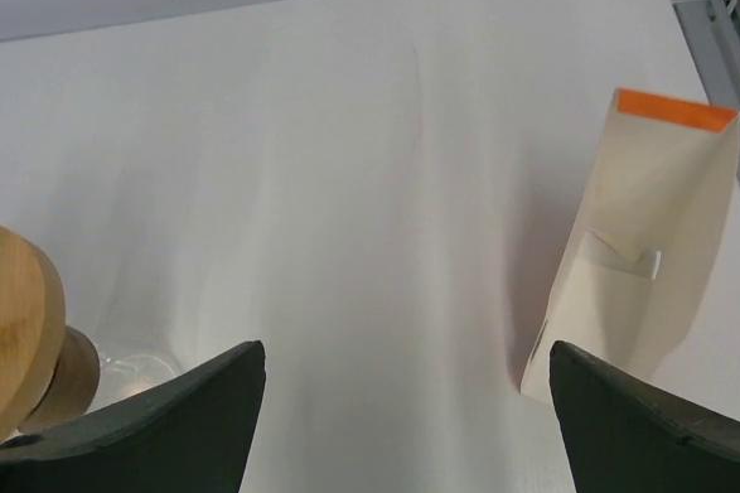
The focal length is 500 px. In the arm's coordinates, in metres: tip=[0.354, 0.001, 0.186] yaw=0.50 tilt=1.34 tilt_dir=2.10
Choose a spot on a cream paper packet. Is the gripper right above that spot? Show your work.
Cream paper packet: pixel (643, 245)
Spot straight below the gripper: (443, 445)
Gap right in the picture ≈ 0.133 m
Gap up in the picture ≈ 0.118 m
Picture right, in the arm's axes = (cos(yaw), sin(yaw)) = (cos(0.50), sin(0.50)) = (0.878, 0.479)
Picture up, in the arm's axes = (-sin(yaw), cos(yaw)) = (-0.479, 0.878)
Move = gap right × picture right + gap up × picture up = 0.133 × (0.878, 0.479) + 0.118 × (-0.479, 0.878) = (0.060, 0.167) m
Target = tip + move = (0.354, 0.001) + (0.060, 0.167) = (0.414, 0.168) m
Length of the move = √(0.060² + 0.167²) = 0.177 m
Lined up (within 0.02 m)? 0.177 ≥ 0.02, so no
